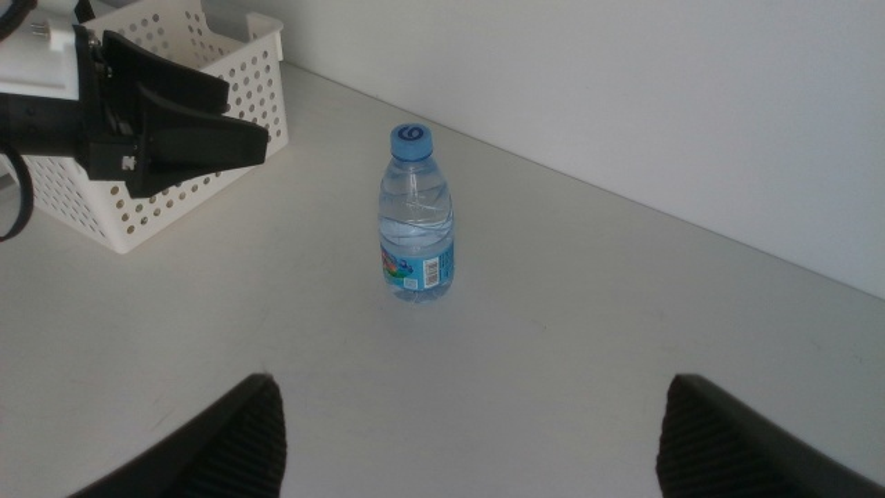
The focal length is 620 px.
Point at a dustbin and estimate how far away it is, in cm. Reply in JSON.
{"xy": [257, 94], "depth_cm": 67.2}
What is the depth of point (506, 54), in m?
0.66
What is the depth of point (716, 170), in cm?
59.6
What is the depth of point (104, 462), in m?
0.46
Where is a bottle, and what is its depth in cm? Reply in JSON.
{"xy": [419, 215], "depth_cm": 48.3}
